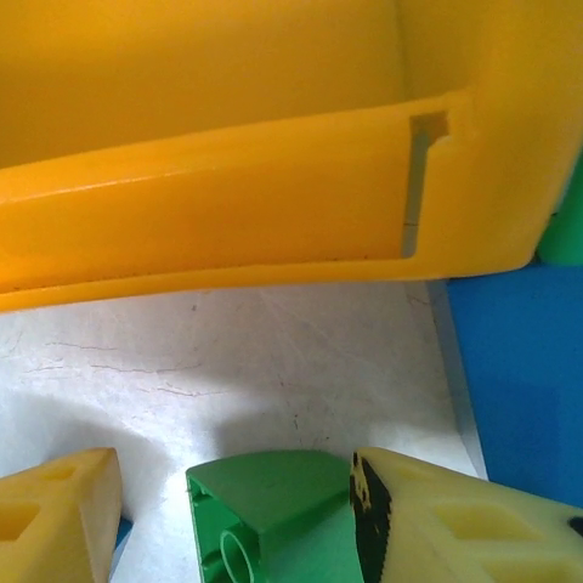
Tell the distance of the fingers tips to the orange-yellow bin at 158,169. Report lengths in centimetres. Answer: Around 6.1 centimetres to the orange-yellow bin at 158,169.
